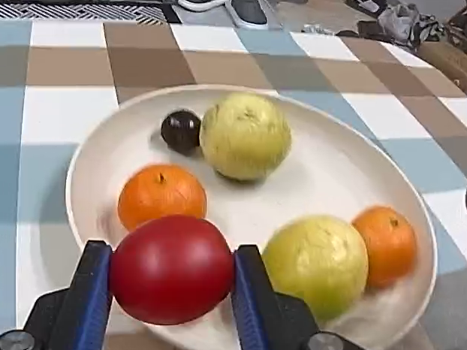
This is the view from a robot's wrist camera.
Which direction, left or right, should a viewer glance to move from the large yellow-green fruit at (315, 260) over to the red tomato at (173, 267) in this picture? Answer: Left
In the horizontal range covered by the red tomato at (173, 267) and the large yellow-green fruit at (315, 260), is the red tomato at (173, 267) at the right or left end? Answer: Left
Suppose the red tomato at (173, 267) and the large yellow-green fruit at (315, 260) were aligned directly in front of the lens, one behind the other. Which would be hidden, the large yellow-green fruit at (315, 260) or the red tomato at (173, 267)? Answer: The large yellow-green fruit
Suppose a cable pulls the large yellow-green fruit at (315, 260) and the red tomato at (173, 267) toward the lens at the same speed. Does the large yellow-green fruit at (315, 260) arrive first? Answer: No
